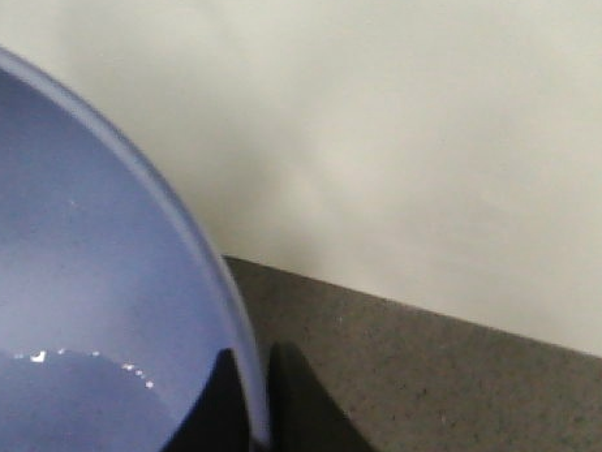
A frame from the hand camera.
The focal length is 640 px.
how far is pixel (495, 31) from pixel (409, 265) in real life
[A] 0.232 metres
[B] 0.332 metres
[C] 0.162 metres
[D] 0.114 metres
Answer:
C
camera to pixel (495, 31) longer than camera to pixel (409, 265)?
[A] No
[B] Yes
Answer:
A
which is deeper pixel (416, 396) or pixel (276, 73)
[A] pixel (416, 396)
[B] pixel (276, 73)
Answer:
A
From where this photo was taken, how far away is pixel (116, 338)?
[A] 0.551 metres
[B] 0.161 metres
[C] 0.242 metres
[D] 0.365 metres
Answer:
B
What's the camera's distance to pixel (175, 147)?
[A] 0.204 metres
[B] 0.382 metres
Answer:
B
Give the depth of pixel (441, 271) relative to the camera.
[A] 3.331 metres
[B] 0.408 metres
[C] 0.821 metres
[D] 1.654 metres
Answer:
B
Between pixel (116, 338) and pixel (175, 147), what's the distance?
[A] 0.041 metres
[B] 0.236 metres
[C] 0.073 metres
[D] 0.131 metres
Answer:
B
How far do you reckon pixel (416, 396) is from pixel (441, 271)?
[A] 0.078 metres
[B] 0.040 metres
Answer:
A
